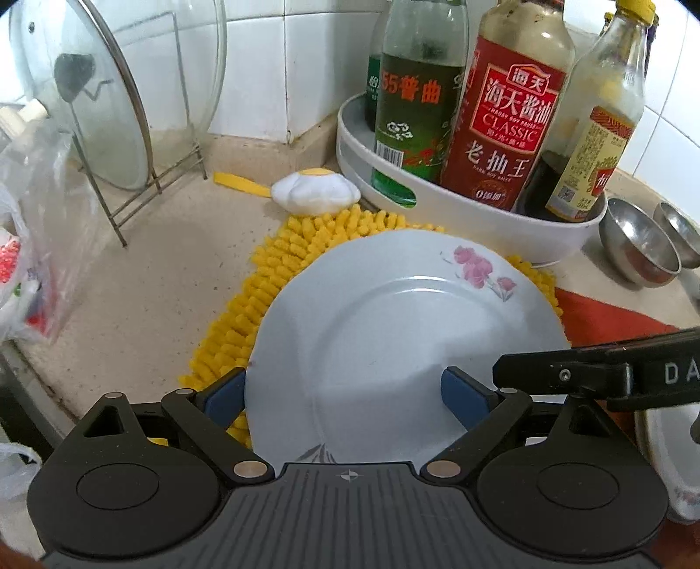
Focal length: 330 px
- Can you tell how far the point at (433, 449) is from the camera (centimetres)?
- 13.3 centimetres
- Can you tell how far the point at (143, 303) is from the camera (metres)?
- 0.212 metres
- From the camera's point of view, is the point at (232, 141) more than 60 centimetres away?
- no
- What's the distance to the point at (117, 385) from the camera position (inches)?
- 6.7 inches
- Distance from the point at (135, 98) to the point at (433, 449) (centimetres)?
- 26.0 centimetres
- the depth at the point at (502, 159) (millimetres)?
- 182 millimetres
